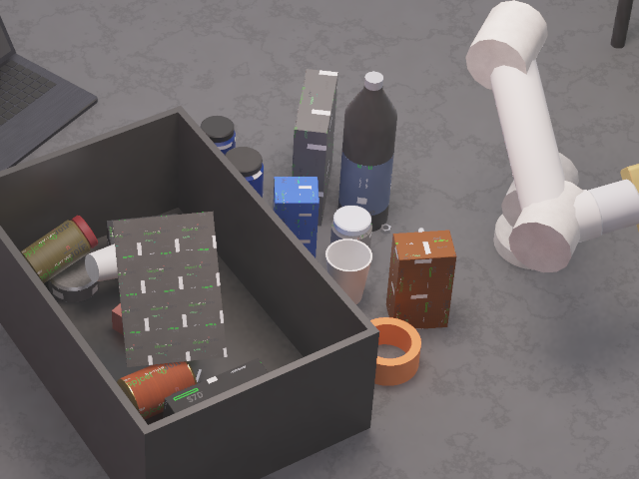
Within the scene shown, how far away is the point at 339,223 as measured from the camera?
3356mm

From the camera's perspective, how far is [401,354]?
10.761 ft

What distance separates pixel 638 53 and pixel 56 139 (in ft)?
3.711

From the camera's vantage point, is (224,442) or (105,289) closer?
(224,442)

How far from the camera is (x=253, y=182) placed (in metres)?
3.399

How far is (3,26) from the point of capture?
374.7cm

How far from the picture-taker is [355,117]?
10.908 ft

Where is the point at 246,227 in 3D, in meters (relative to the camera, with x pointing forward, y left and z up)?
(3.276, 0.119, 0.020)

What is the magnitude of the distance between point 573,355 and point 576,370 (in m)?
0.033

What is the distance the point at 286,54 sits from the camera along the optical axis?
150.67 inches

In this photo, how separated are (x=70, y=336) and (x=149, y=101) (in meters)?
0.829

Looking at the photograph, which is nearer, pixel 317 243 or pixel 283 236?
pixel 283 236

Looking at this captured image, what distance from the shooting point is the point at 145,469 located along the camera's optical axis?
2.900 metres

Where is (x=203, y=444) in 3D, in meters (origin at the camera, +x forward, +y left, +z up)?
(2.941, 0.170, -0.299)

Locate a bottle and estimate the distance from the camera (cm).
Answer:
(368, 151), 335.2 cm

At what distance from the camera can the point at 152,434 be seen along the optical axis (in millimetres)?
2857

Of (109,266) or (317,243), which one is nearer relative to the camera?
(109,266)

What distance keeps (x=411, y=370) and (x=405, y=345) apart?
0.189ft
